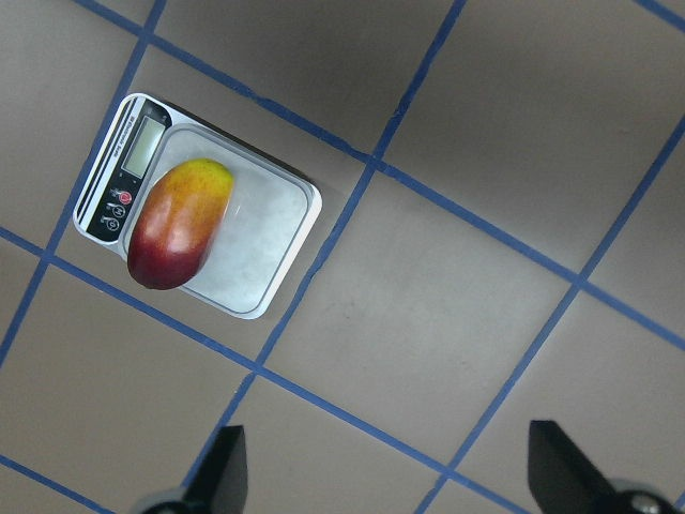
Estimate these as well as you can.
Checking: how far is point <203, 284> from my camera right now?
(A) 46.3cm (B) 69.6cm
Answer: A
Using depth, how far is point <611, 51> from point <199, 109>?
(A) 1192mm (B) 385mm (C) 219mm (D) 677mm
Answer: B
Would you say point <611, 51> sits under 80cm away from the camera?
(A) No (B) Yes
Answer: B
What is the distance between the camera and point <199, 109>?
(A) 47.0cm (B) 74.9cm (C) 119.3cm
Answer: A
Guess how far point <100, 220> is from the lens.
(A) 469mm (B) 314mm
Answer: A
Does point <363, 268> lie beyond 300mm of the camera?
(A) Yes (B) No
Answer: A
